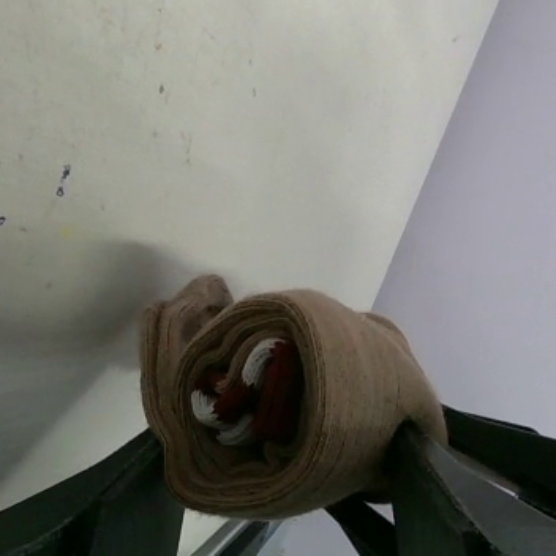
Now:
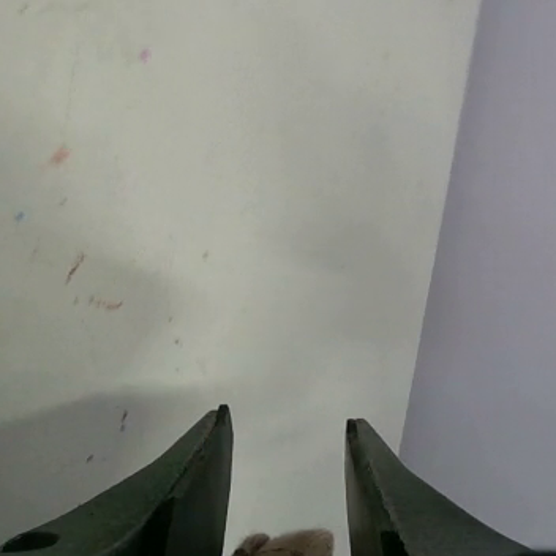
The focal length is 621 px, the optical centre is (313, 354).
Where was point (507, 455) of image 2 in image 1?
[465, 372]
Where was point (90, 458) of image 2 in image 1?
[2, 220]
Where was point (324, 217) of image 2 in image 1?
[365, 14]
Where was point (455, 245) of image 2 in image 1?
[462, 134]
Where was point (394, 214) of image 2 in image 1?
[425, 61]
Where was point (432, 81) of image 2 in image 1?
out of view
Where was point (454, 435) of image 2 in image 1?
[414, 341]
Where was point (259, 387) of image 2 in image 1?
[247, 212]
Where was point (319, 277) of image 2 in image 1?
[341, 97]
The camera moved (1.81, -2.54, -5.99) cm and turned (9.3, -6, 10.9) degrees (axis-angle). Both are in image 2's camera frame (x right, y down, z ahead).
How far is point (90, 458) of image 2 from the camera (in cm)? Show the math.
Match in image 1: (2, 220)
Lens distortion: small
With the camera's turn undone = (2, 220) rotated by (-9.3, 6, -10.9) degrees = (74, 377)
Shift in y = 377 − 458 = -81 px
Pixels from centre = 377 − 354 = 23 px
Depth = (focal length × move down − pixels from centre × move ahead) / shift = (621 × (-2.54) − 23 × (-5.99)) / (-81) = (-1577.34 − (-137.77)) / (-81) = -1439.57 / (-81) = 17.8 cm
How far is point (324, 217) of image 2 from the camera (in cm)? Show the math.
Match in image 1: (365, 14)
Lens distortion: small
With the camera's turn undone = (365, 14) rotated by (-9.3, 6, -10.9) degrees = (373, 123)
Shift in y = 123 − 217 = -94 px
Pixels from centre = 123 − 354 = -231 px
Depth = (focal length × move down − pixels from centre × move ahead) / shift = (621 × (-2.54) − (-231) × (-5.99)) / (-94) = (-1577.34 − 1383.69) / (-94) = -2961.03 / (-94) = 31.5 cm
